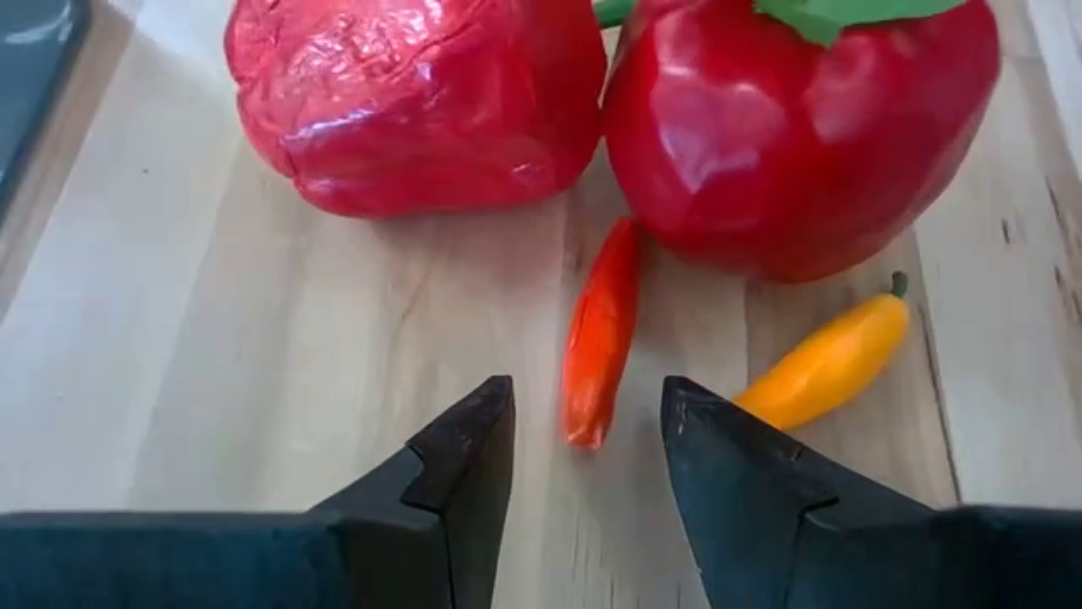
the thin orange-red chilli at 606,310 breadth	1.3 centimetres.
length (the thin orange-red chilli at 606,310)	5.4 centimetres.
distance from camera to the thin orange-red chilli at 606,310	11.9 centimetres.
